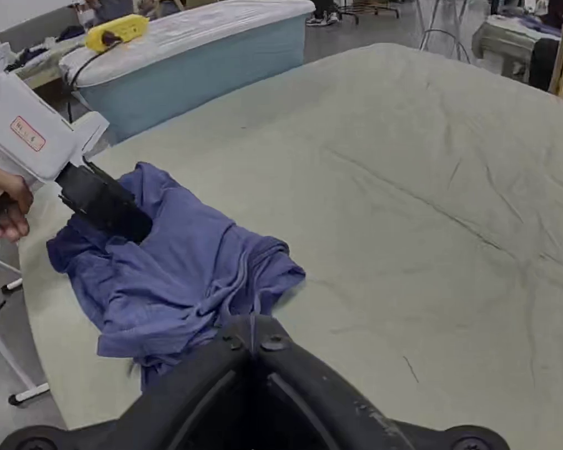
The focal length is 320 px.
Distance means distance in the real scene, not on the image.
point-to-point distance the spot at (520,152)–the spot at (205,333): 22 in
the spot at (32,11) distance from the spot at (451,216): 184 in
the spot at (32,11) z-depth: 96 in
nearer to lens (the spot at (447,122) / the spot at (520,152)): the spot at (520,152)
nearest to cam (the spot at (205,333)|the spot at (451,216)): the spot at (205,333)
